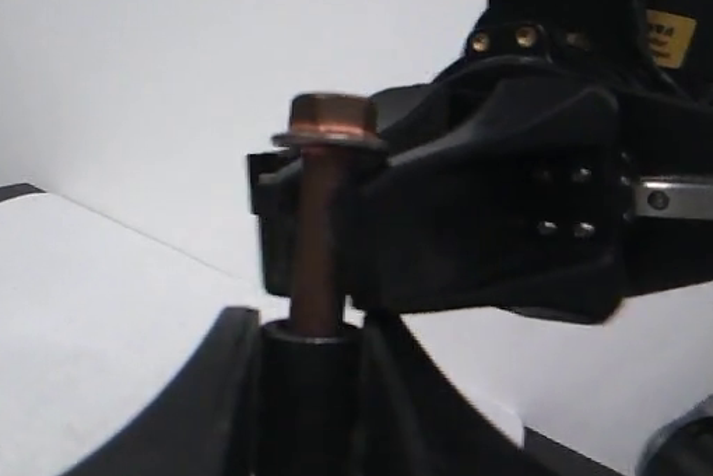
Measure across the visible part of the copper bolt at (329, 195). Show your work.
Real span ≈ 3.8 cm
Endpoints: (322, 92), (340, 325)
Span in the image = sqrt((340 - 322)^2 + (325 - 92)^2) = 234 px
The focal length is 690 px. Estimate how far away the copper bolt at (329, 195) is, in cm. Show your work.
Distance = focal length * real span / span in the image = 690 * 3.8 / 234 = 11.2 cm
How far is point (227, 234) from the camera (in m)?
0.770
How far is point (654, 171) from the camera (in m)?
0.151
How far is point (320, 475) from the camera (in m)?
0.104
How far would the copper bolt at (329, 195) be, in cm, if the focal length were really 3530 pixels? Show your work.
Distance = focal length * real span / span in the image = 3530 * 3.8 / 234 = 57.3 cm
